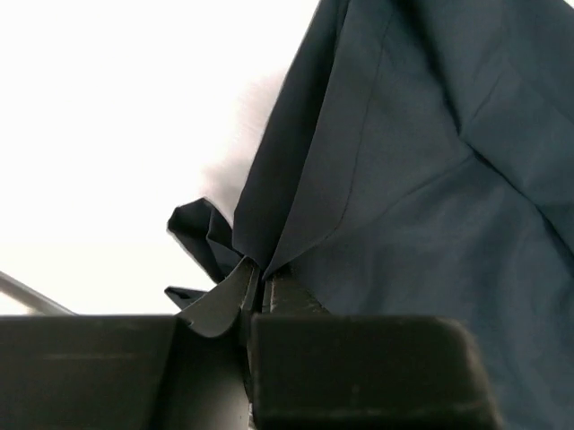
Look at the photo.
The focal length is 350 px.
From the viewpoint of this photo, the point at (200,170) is 263 millimeters away.
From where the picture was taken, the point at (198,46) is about 222 millimeters away.
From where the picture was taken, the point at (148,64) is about 233 millimeters away.
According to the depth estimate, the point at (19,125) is 274 millimeters from the camera.
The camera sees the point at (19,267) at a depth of 351 millimeters.
